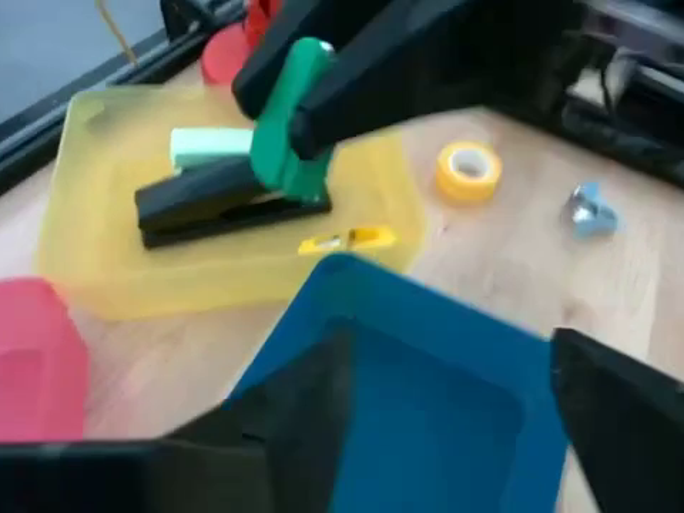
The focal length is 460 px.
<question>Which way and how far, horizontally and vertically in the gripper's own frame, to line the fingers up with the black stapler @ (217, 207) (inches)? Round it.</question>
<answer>6 inches left, then 1 inch down</answer>
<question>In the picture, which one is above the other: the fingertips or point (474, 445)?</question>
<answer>the fingertips</answer>
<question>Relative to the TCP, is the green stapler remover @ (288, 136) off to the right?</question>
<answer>no</answer>
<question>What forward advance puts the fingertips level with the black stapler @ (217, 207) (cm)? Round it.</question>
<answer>25 centimetres</answer>
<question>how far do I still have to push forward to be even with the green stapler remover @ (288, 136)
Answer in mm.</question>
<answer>25 millimetres</answer>
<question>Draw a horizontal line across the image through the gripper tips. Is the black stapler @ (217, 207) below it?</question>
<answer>no</answer>
